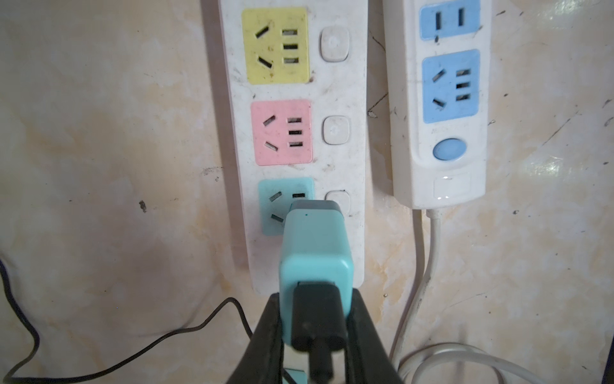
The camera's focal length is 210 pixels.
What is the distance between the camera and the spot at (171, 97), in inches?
Looks like 5.7 inches.
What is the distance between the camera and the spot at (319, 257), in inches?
Looks like 2.8 inches.
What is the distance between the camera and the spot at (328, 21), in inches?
Looks like 4.4 inches.
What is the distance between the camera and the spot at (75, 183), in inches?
Looks like 6.1 inches.
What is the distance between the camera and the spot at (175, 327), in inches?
Looks like 7.3 inches.
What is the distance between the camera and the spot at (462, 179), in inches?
Looks like 5.3 inches.
